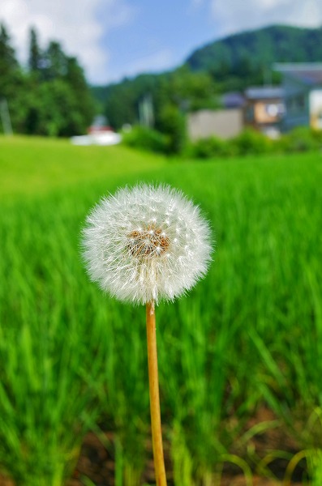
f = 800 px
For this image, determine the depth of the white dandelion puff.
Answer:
About 28.0 cm.
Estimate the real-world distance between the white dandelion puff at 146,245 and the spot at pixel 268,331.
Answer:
About 6.4 cm.
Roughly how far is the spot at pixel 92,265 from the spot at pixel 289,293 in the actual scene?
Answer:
About 8.1 cm.
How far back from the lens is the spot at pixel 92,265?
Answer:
About 28.0 cm.
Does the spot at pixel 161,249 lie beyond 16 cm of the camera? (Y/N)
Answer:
Y.
